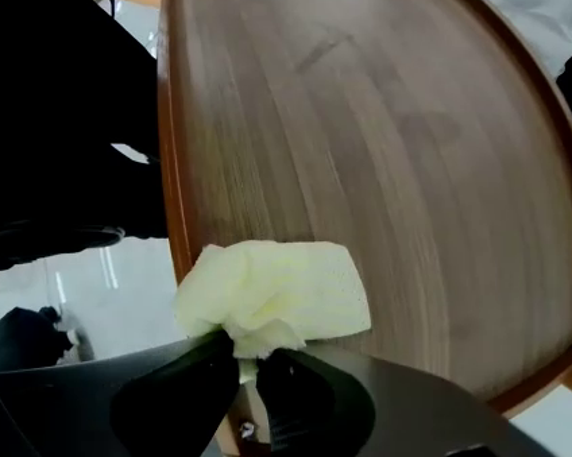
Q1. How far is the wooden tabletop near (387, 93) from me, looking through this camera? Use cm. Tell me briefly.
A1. The camera is separated from the wooden tabletop near (387, 93) by 10.9 centimeters.

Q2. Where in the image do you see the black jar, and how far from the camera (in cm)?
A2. I can't spot any black jar.

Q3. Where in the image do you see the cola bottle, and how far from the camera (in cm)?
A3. No cola bottle in view, so I can't say.

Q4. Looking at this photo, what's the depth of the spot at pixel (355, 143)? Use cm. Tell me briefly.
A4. The distance between the lens and the spot at pixel (355, 143) is 10.9 centimeters.

